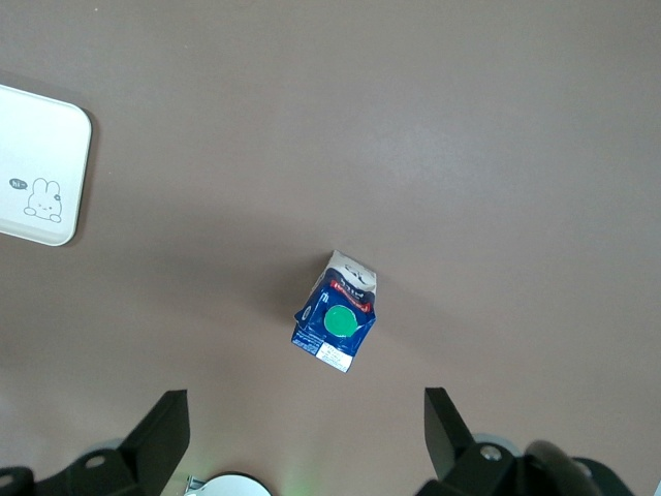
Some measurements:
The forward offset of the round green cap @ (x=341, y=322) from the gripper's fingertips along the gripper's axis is 258 millimeters.
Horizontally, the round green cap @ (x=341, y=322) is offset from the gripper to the right.
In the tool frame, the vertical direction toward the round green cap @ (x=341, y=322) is down.
